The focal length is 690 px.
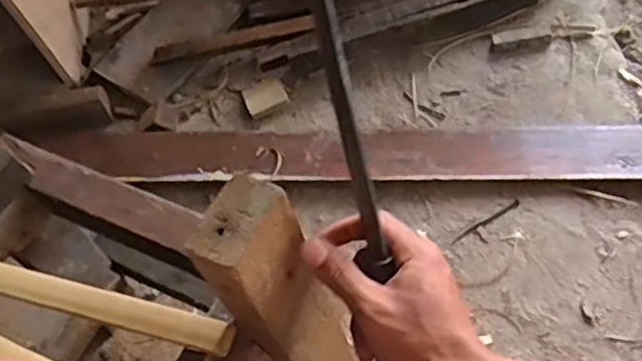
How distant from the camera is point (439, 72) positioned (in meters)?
0.973

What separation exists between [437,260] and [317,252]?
0.246 feet

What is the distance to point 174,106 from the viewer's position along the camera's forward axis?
40.73 inches

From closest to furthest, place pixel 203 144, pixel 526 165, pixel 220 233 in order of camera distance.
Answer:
pixel 220 233, pixel 526 165, pixel 203 144

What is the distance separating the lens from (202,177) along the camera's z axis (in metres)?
0.929

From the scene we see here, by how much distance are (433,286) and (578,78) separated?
0.624 m

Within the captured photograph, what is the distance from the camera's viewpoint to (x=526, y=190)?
0.837 meters

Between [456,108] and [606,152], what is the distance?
0.677 feet

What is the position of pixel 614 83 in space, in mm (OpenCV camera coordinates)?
(403, -132, 912)

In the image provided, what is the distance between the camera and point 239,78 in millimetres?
1031

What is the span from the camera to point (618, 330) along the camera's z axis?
0.726m

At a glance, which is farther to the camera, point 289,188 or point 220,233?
point 289,188

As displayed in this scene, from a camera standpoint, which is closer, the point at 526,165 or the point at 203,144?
the point at 526,165

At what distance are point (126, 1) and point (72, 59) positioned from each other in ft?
0.490

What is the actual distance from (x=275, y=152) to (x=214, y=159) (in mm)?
86

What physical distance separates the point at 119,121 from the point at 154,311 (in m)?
0.626

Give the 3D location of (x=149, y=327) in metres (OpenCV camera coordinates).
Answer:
(-0.114, 0.100, 0.471)

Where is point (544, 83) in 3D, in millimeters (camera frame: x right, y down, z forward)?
(311, -133, 929)

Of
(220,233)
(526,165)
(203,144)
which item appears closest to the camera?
(220,233)

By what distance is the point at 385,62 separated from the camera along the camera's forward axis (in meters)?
0.994

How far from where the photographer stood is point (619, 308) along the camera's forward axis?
73.8 cm

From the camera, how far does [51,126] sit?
3.280 feet
